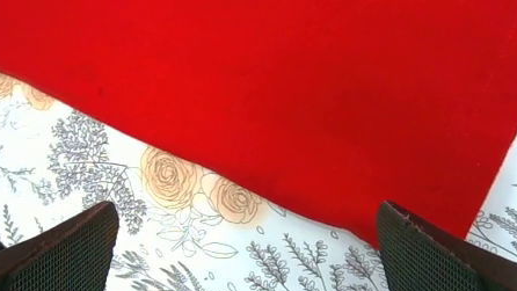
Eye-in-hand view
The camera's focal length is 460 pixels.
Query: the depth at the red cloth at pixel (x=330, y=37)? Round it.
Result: Somewhere near 20cm.
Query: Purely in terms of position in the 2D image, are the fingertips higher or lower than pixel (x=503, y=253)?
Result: The fingertips are higher in the 2D image.
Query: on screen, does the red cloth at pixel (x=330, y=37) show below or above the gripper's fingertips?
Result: In the photo, the red cloth at pixel (x=330, y=37) is above the gripper's fingertips.
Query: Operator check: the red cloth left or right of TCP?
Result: Looks like right.
